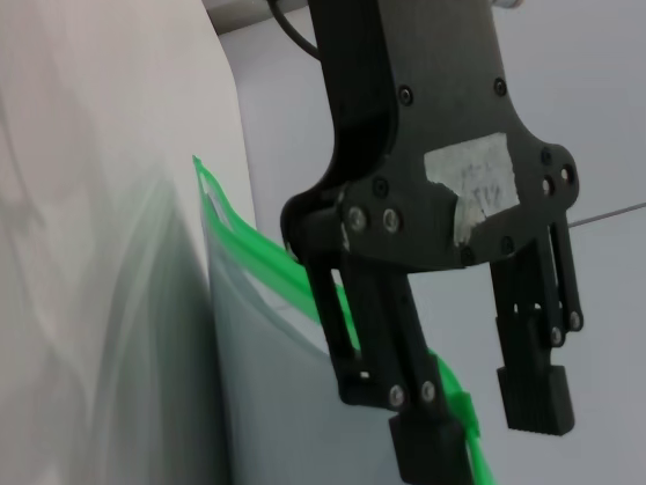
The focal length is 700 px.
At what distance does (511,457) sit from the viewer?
471 millimetres

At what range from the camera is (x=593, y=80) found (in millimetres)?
614

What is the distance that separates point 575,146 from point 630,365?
0.637 feet

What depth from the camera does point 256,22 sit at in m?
0.807

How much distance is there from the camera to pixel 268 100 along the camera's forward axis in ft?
2.437

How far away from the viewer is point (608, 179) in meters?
0.563

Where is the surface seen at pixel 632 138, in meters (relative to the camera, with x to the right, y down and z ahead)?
(0.253, -0.085, 0.575)

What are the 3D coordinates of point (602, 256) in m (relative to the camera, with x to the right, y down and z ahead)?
(0.211, 0.010, 0.530)

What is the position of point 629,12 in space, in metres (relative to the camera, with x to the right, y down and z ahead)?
(0.279, -0.210, 0.641)

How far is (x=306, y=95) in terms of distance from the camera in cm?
72.8

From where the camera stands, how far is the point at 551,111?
23.97 inches

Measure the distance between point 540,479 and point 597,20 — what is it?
0.419 metres

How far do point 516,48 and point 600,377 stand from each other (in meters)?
0.323

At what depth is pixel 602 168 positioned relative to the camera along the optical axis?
0.569 metres

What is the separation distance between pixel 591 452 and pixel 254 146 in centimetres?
42.5

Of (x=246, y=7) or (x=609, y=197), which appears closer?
(x=609, y=197)

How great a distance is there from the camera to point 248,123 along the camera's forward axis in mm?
734

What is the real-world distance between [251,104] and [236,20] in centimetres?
11.8
